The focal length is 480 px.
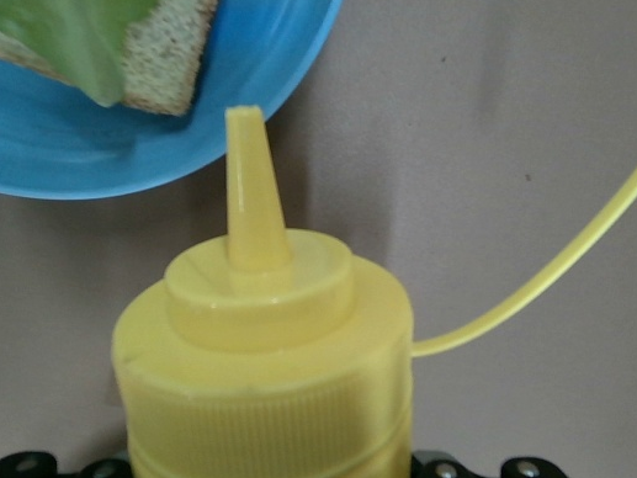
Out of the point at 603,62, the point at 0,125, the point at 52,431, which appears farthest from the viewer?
the point at 52,431

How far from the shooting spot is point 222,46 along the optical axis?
0.177 metres

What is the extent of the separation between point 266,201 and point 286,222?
96 mm

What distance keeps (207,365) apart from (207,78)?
5.15 inches

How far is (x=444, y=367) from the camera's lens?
23.9cm

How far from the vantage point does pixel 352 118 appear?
195 millimetres

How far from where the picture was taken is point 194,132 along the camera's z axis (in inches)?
6.96

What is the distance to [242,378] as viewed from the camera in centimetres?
7.3

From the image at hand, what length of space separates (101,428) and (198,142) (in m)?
0.150

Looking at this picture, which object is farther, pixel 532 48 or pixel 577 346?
pixel 577 346

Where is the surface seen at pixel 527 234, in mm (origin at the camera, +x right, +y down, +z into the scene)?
(98, -2, 220)

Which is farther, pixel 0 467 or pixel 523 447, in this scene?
pixel 523 447

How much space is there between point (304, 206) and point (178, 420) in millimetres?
136

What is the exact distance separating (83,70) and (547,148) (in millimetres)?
184

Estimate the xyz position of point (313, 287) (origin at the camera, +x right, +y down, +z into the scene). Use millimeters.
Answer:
(-1, 9, 87)

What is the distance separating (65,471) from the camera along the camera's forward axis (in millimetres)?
234

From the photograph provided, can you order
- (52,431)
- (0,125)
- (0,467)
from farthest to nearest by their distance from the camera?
(52,431) > (0,125) > (0,467)

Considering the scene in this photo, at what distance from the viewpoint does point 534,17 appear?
0.189 metres

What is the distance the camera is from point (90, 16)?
0.488 ft

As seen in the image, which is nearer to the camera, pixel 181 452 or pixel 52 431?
pixel 181 452

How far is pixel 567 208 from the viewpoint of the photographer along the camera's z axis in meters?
0.218

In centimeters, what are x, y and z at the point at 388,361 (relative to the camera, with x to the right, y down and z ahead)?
(2.8, 4.9, 18.9)
